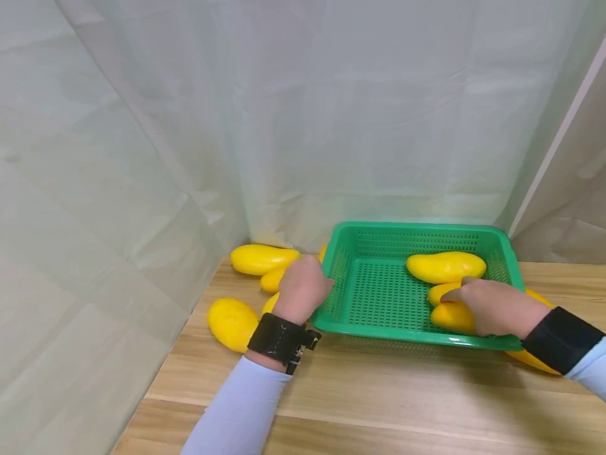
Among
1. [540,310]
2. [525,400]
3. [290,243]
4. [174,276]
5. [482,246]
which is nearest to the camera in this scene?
[540,310]

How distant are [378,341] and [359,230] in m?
0.249

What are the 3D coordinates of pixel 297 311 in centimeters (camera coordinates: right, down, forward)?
(-0.6, 12.7, 41.0)

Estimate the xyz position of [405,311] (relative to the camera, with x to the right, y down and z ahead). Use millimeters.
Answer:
(202, 183, 563)

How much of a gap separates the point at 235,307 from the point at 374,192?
0.354 metres

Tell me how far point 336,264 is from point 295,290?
0.190 m

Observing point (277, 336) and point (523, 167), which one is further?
point (523, 167)

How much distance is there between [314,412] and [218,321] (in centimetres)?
23.8

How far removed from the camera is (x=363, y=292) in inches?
24.09

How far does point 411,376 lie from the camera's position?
1.571 ft

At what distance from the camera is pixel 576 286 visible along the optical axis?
1.672ft

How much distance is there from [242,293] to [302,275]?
0.273 metres

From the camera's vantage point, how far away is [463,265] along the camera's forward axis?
54.4cm

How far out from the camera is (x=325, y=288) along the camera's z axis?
459 mm

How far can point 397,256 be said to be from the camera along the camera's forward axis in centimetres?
65.4

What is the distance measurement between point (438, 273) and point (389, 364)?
8.30 inches

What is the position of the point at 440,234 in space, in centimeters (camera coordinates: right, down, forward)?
(28.7, 1.6, 58.5)

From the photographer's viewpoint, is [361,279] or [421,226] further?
[361,279]

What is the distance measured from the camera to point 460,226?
0.565 metres

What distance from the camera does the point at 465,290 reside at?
40.7cm

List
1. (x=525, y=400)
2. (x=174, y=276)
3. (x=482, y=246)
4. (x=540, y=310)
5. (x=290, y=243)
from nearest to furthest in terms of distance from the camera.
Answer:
(x=540, y=310), (x=525, y=400), (x=482, y=246), (x=174, y=276), (x=290, y=243)

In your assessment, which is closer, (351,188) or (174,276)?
(351,188)

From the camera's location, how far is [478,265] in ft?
1.787
